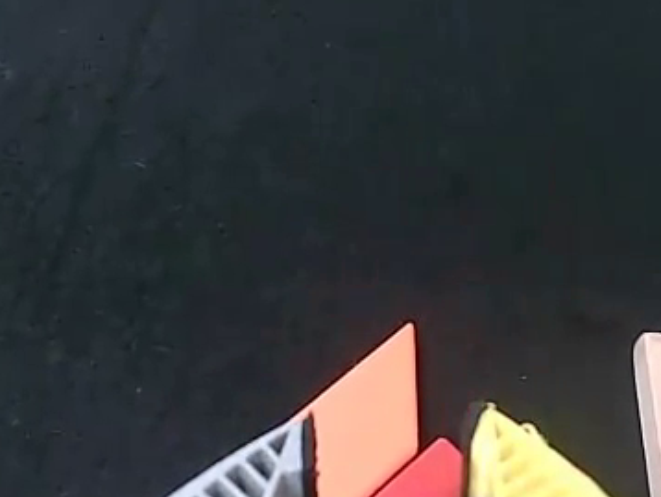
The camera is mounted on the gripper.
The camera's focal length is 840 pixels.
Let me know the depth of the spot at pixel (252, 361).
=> About 213 mm.
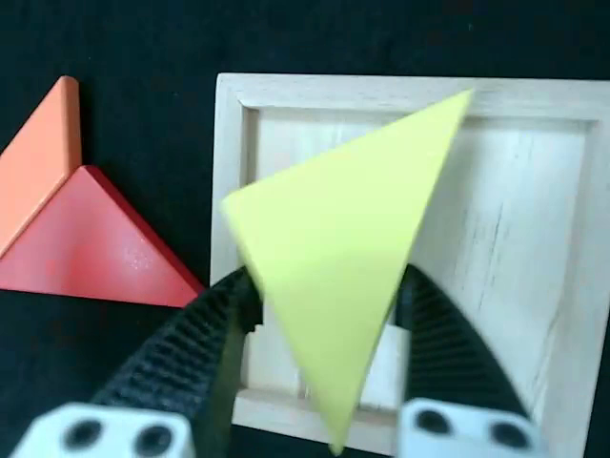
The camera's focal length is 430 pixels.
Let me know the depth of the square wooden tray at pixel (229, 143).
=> About 151 mm.
